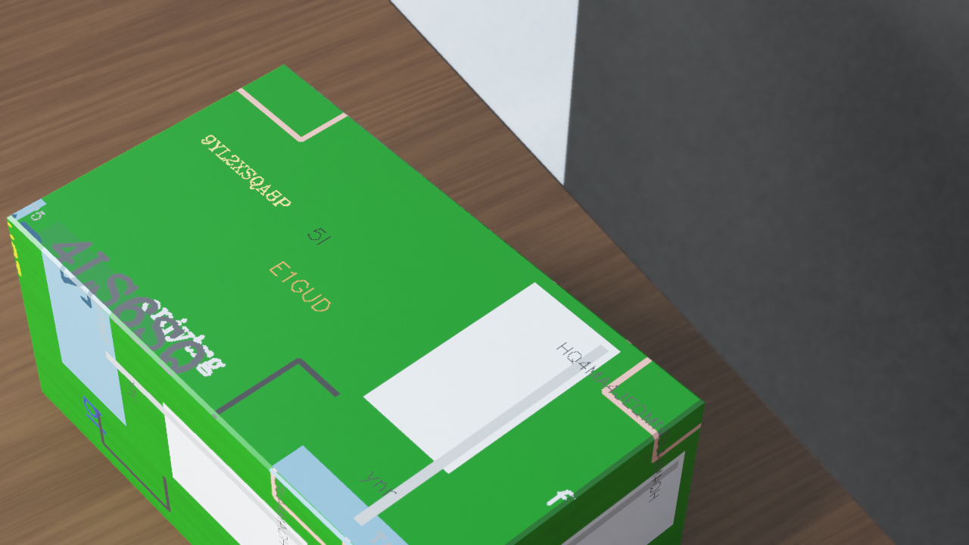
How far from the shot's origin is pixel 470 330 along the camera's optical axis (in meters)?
0.435

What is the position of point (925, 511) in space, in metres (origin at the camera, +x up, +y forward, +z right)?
(-0.130, 1.107, 0.239)

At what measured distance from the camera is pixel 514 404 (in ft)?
1.383

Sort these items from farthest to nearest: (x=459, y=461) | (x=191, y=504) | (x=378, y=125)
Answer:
(x=378, y=125) > (x=191, y=504) > (x=459, y=461)

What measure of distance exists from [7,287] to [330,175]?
0.108 m

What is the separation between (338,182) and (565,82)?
143.5cm

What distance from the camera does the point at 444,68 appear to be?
23.05 inches

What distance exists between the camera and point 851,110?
1.021 metres

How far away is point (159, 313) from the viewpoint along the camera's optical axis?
0.436 m

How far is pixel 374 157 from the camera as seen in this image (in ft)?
1.542

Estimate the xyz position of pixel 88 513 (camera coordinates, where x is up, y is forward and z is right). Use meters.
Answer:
(-0.056, 0.476, -0.092)

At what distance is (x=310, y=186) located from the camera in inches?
18.23

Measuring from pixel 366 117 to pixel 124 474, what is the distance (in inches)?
5.40

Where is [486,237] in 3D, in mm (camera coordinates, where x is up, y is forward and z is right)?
(8, 454, 0)

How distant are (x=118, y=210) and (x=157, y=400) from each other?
0.046m

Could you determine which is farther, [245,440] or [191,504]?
[191,504]

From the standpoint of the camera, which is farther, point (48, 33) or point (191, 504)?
point (48, 33)

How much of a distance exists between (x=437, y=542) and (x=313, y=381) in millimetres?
48

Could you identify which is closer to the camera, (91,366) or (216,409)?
(216,409)

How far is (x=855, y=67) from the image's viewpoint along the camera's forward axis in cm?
100.4

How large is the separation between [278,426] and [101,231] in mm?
69

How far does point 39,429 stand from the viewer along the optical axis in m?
0.492

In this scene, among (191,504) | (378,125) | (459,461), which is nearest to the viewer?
(459,461)
